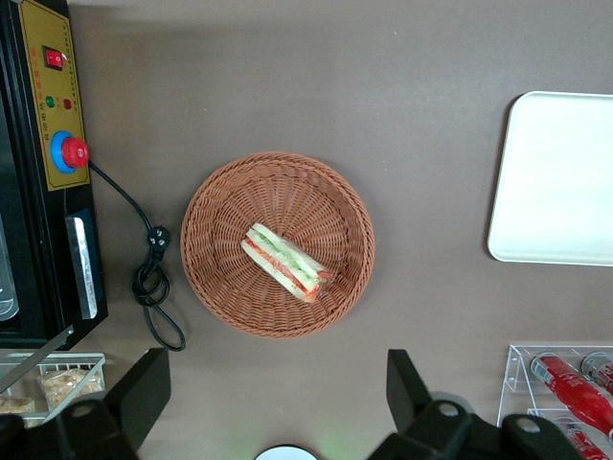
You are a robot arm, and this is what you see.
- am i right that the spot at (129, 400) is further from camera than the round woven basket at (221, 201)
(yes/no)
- No
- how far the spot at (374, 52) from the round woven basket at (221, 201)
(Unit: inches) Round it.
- About 13 inches
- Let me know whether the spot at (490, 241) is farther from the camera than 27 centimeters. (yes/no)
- Yes
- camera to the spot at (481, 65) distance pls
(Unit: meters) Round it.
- About 0.54 meters
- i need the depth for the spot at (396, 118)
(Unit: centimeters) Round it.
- About 56 centimeters
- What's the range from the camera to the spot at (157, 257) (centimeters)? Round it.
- About 61 centimeters
